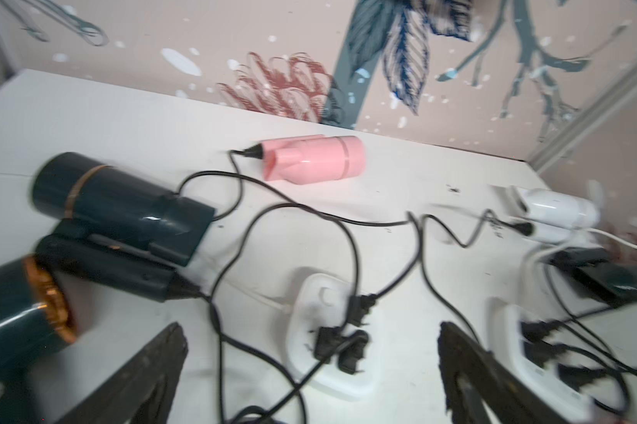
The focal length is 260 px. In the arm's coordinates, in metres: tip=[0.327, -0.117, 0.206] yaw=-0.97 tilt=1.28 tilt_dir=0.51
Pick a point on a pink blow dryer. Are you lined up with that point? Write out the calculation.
Pink blow dryer: pixel (301, 159)
Spot straight below the gripper: (245, 414)
Gap right in the image ≈ 0.029 m
Gap up in the image ≈ 0.259 m
Image right, in the arm's axes = (cos(yaw), sin(yaw)) = (cos(-0.97), sin(-0.97)) = (0.565, -0.825)
Image up, in the arm's axes = (-sin(yaw), cos(yaw)) = (0.825, 0.565)
Move = gap right · image right + gap up · image up = 0.029 · (0.565, -0.825) + 0.259 · (0.825, 0.565) = (0.230, 0.122) m
New position = tip + move = (0.327, -0.117) + (0.230, 0.122) = (0.557, 0.005) m
Distance to move = √(0.230² + 0.122²) = 0.260 m
Lined up (within 0.02 m)? 0.260 ≥ 0.02, so no
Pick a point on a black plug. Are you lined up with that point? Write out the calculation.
Black plug: pixel (353, 354)
Spot straight below the gripper: (245, 414)
Gap right in the image ≈ 0.083 m
Gap up in the image ≈ 0.036 m
Image right, in the arm's axes = (cos(yaw), sin(yaw)) = (cos(-0.97), sin(-0.97)) = (0.565, -0.825)
Image up, in the arm's axes = (-sin(yaw), cos(yaw)) = (0.825, 0.565)
Move = gap right · image right + gap up · image up = 0.083 · (0.565, -0.825) + 0.036 · (0.825, 0.565) = (0.077, -0.048) m
New position = tip + move = (0.327, -0.117) + (0.077, -0.048) = (0.404, -0.165) m
Distance to move = √(0.077² + (-0.048)²) = 0.091 m
Lined up (within 0.02 m)? 0.091 ≥ 0.02, so no
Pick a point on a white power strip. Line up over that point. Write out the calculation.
White power strip: pixel (571, 403)
Spot straight below the gripper: (245, 414)
Gap right in the image ≈ 0.354 m
Gap up in the image ≈ 0.014 m
Image right, in the arm's axes = (cos(yaw), sin(yaw)) = (cos(-0.97), sin(-0.97)) = (0.565, -0.825)
Image up, in the arm's axes = (-sin(yaw), cos(yaw)) = (0.825, 0.565)
Move = gap right · image right + gap up · image up = 0.354 · (0.565, -0.825) + 0.014 · (0.825, 0.565) = (0.212, -0.284) m
New position = tip + move = (0.327, -0.117) + (0.212, -0.284) = (0.539, -0.401) m
Distance to move = √(0.212² + (-0.284)²) = 0.354 m
Lined up before moving (within 0.02 m)? 0.354 ≥ 0.02, so no
